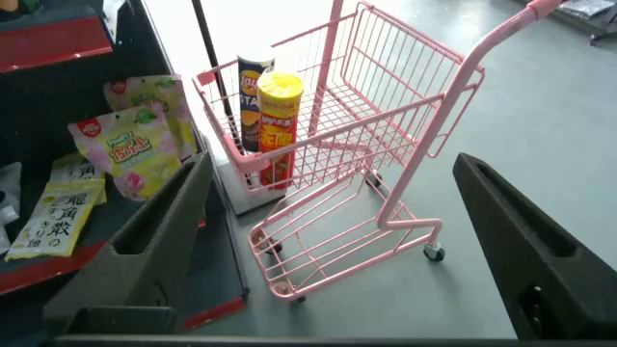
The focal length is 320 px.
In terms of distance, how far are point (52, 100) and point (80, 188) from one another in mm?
208

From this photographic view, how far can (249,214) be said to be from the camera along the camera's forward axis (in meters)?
1.342

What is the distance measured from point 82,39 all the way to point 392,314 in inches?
45.32

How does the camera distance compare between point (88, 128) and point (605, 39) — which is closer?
point (88, 128)

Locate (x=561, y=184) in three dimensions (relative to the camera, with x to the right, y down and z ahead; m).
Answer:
(1.228, 0.045, 1.496)

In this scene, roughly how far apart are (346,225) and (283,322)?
45.9cm

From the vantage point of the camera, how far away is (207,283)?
1002 millimetres

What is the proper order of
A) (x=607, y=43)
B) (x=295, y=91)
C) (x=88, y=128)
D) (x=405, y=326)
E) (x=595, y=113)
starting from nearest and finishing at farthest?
(x=295, y=91) < (x=88, y=128) < (x=405, y=326) < (x=595, y=113) < (x=607, y=43)

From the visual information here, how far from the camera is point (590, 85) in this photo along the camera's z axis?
1.980 metres

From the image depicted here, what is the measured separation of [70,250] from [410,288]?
105.8 cm

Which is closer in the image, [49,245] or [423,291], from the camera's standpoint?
[49,245]

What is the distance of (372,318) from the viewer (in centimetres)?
111.0

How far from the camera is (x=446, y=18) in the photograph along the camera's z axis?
2.708 meters

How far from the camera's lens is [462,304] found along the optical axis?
114.3 centimetres

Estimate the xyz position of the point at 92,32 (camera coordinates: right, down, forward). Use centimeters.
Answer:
(-25.4, -17.1, 37.6)

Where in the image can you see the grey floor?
(559,125)

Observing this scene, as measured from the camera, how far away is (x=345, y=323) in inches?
43.21

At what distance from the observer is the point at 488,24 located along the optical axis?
2.616 meters
